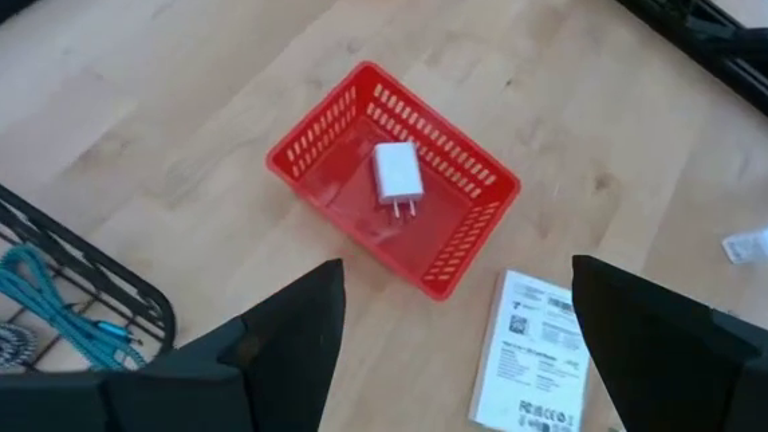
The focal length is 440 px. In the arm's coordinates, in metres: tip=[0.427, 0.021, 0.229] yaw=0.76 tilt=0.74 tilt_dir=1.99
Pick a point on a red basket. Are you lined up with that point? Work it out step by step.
Red basket: at (369, 114)
Spot straight below the gripper: (339, 321)
Error right in the picture: about 0.014 m
Error up in the picture: about 0.167 m
Picture right, in the arm's axes = (cos(yaw), sin(yaw)) = (cos(0.76), sin(0.76)) = (0.725, 0.689)
Picture up, in the arm's axes = (-sin(yaw), cos(yaw)) = (-0.689, 0.725)
Move = error right * picture right + error up * picture up = 0.014 * (0.725, 0.689) + 0.167 * (-0.689, 0.725) = (-0.105, 0.131) m
Target = tip + move = (0.427, 0.021) + (-0.105, 0.131) = (0.322, 0.152) m
Length of the move = sqrt((-0.105)^2 + 0.131^2) = 0.168 m
Lined up (within 0.02 m)? 0.168 >= 0.02, so no
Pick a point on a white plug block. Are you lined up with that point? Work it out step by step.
White plug block: at (396, 158)
Spot straight below the gripper: (339, 321)
Error right in the picture: about 0.034 m
Error up in the picture: about 0.122 m
Picture right, in the arm's axes = (cos(yaw), sin(yaw)) = (cos(0.76), sin(0.76)) = (0.725, 0.689)
Picture up, in the arm's axes = (-sin(yaw), cos(yaw)) = (-0.689, 0.725)
Move = error right * picture right + error up * picture up = 0.034 * (0.725, 0.689) + 0.122 * (-0.689, 0.725) = (-0.059, 0.112) m
Target = tip + move = (0.427, 0.021) + (-0.059, 0.112) = (0.368, 0.133) m
Length of the move = sqrt((-0.059)^2 + 0.112^2) = 0.127 m
Lined up (within 0.02 m)? 0.127 >= 0.02, so no
